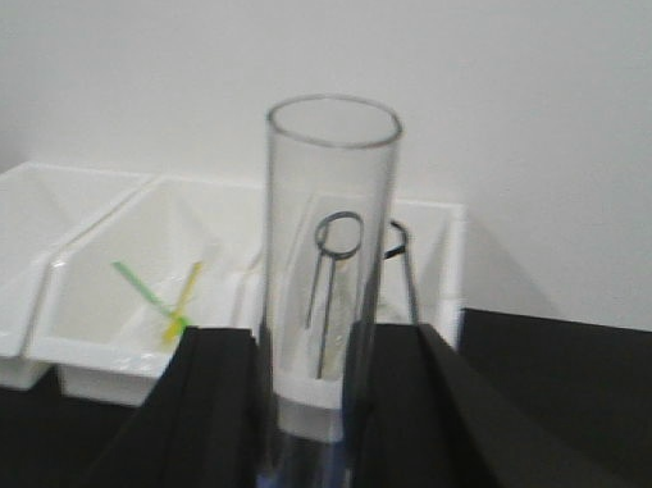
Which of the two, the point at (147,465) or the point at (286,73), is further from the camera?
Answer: the point at (286,73)
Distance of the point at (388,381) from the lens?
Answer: approx. 0.097 meters
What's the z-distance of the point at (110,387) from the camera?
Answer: approx. 0.504 meters
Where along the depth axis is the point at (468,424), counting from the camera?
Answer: approx. 0.081 meters
